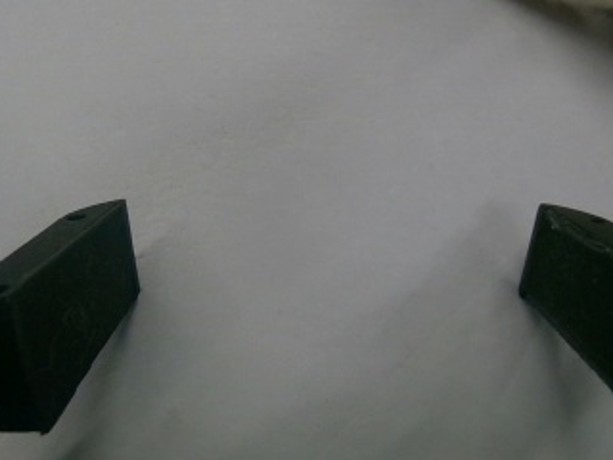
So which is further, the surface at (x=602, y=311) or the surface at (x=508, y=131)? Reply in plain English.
The surface at (x=508, y=131), it's more distant.
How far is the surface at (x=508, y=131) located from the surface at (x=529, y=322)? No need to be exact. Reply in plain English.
It's about 6 centimetres.
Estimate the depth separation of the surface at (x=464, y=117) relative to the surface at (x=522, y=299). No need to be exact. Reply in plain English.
It's 2 centimetres deeper.
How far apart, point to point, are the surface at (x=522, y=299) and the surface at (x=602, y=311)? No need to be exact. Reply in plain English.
Best guess: 3 centimetres.
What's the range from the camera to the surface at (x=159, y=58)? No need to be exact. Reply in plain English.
Depth: 13 centimetres.
